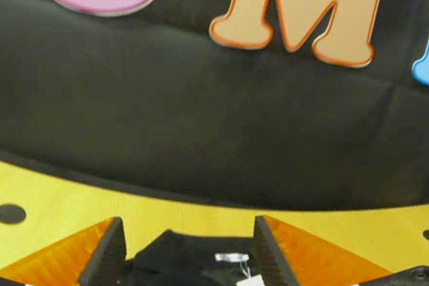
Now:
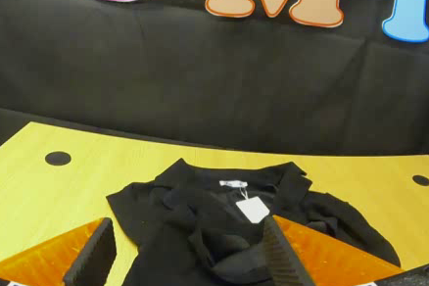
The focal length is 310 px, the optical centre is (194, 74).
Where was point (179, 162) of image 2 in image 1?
[166, 233]
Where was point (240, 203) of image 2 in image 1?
[241, 283]
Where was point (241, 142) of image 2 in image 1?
[236, 195]
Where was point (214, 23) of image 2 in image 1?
[217, 52]
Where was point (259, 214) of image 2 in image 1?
out of view
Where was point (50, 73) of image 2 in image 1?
[6, 99]
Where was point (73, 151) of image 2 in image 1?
[31, 202]
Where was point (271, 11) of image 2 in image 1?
[292, 43]
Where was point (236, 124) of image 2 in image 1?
[232, 176]
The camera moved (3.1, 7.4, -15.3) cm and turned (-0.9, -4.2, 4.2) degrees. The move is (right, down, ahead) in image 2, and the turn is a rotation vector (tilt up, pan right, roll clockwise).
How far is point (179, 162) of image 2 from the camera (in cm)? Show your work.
Same point in image 1: (166, 233)
Lens distortion: too large to triangulate
Depth ≈ 51.9 cm
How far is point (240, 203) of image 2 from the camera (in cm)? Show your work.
Same point in image 1: (241, 283)
Lens distortion: too large to triangulate
Depth ≈ 45.7 cm
